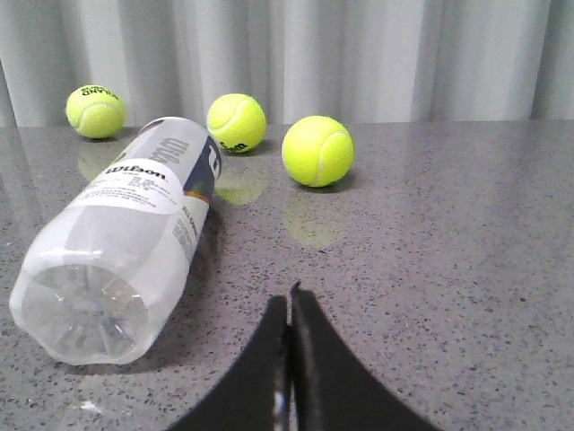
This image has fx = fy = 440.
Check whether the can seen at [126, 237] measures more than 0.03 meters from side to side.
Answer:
Yes.
